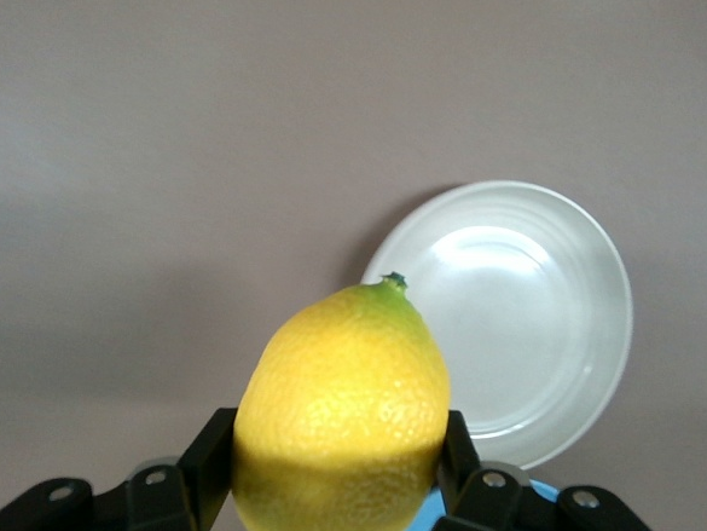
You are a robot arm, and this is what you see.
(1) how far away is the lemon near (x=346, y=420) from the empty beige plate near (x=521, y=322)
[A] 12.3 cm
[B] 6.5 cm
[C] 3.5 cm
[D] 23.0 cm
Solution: D
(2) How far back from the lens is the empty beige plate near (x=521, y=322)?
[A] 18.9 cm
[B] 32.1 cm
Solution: B
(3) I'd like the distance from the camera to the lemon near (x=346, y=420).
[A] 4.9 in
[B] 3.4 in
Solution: A
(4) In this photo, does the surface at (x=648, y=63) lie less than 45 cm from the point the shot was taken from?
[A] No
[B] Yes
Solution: B
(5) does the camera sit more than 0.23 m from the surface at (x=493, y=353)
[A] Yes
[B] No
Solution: A
